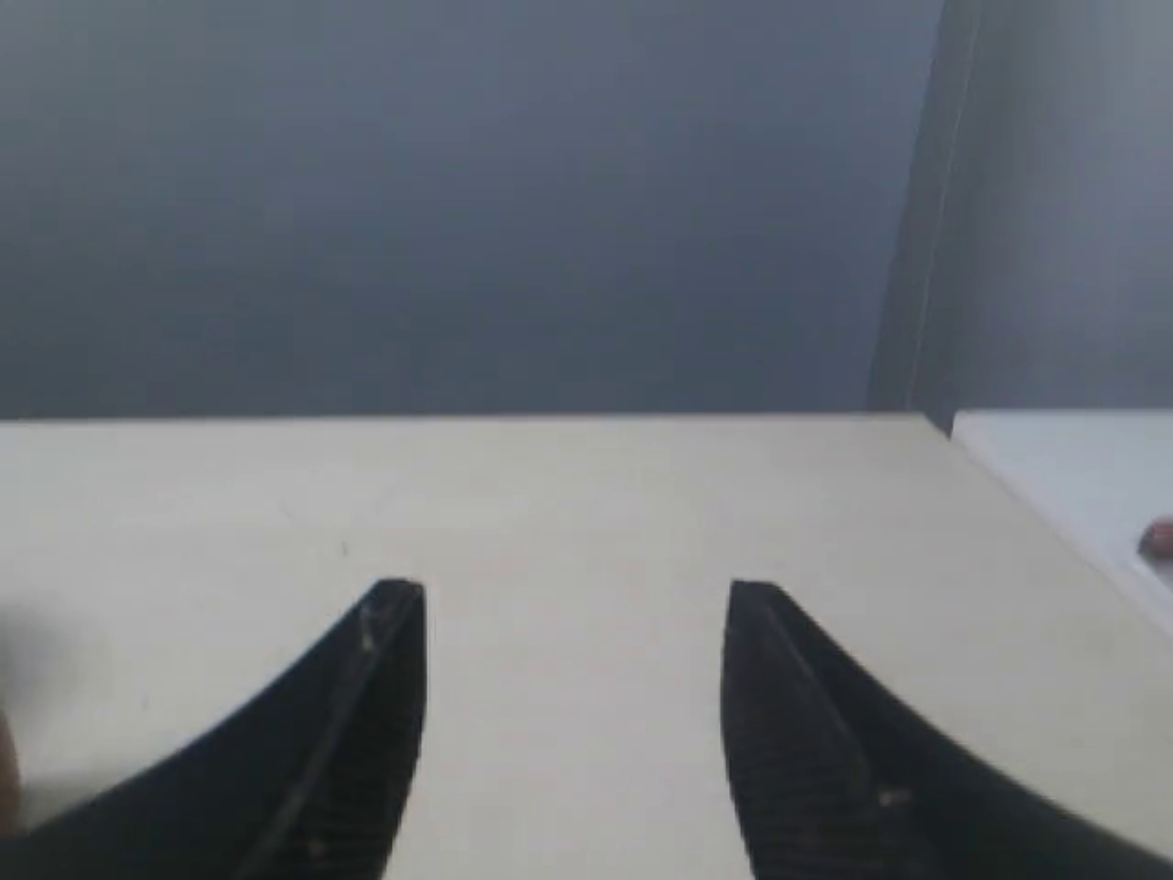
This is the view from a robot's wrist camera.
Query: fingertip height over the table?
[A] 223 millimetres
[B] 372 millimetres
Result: A
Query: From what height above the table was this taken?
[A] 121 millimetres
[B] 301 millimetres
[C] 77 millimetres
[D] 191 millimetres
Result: B
